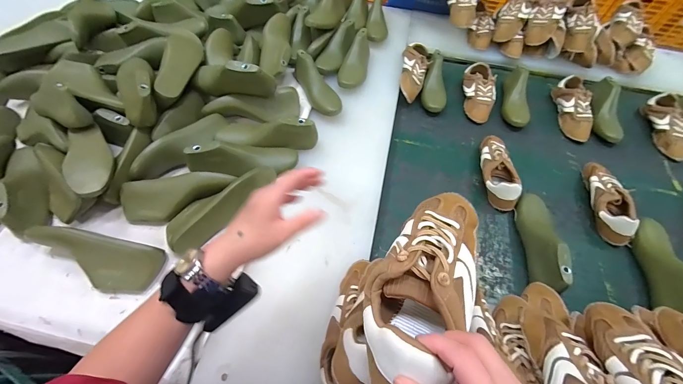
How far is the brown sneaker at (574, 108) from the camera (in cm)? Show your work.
Edge pixels: (566, 76), (584, 142)
Actual size parallel to the image plane ≈ 20.5 cm
Size in pixels = √((584 − 566)² + (142 − 76)²) = 68 px
Focal length ≈ 290 px
Distance from the camera = focal length × actual size / size in pixels = 290 × 20.5 / 68 = 87.4 cm
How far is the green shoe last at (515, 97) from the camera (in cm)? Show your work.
Edge pixels: (516, 67), (518, 128)
Actual size parallel to the image plane ≈ 18.6 cm
Size in pixels = √((518 − 516)² + (128 − 67)²) = 61 px
Distance from the camera = focal length × actual size / size in pixels = 290 × 18.6 / 61 = 88.4 cm
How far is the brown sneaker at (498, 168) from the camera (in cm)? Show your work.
Edge pixels: (490, 135), (509, 211)
Actual size parallel to the image plane ≈ 19.9 cm
Size in pixels = √((509 − 490)² + (211 − 135)²) = 78 px
Distance from the camera = focal length × actual size / size in pixels = 290 × 19.9 / 78 = 74.0 cm
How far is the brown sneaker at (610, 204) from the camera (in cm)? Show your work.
Edge pixels: (597, 163), (620, 246)
Actual size parallel to the image plane ≈ 21.0 cm
Size in pixels = √((620 − 597)² + (246 − 163)²) = 86 px
Distance from the camera = focal length × actual size / size in pixels = 290 × 21.0 / 86 = 70.8 cm
